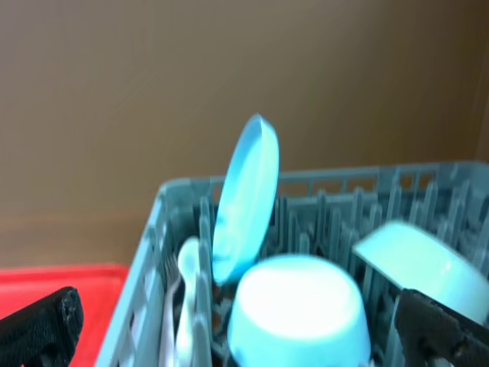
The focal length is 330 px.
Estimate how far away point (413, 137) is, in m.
0.627
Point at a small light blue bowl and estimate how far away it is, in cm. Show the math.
Position in the image: (259, 190)
Opposite edges: (230, 281), (264, 119)
Size in pixels = √((264 − 230)² + (281 − 119)²) = 166 px
Actual size ≈ 16.0 cm
Distance from the camera = focal length × actual size ÷ size in pixels = 330 × 16.0 ÷ 166 = 31.8 cm
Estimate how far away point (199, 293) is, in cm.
29.1
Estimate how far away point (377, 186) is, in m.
0.506
